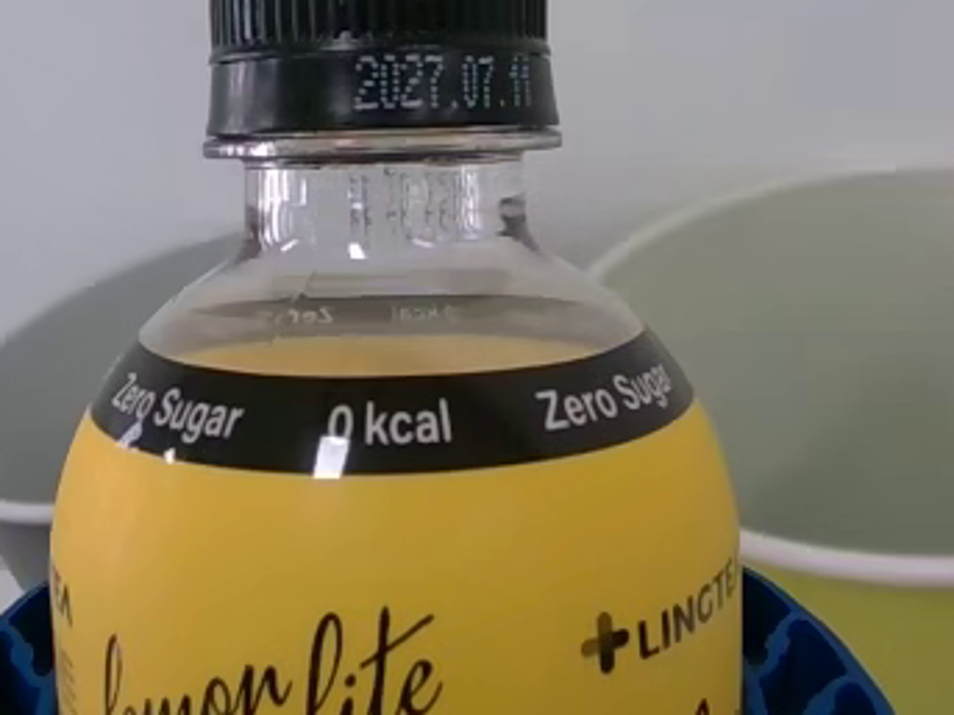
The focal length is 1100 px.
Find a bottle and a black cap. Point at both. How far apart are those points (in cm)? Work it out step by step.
Bottle: pixel (393, 632), depth ~ 8.2 cm
Black cap: pixel (310, 9), depth ~ 9.9 cm
Difference in the image plane ~ 5.0 cm
Depth difference = 9.9 - 8.2 = 1.7 cm
Straight-line distance = sqrt(difference in the image plane**2 + depth difference**2) = sqrt(5.0**2 + 1.7**2) = 5.3 cm
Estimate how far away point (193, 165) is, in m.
0.460
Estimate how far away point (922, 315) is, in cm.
37.8
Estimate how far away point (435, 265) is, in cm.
10.2
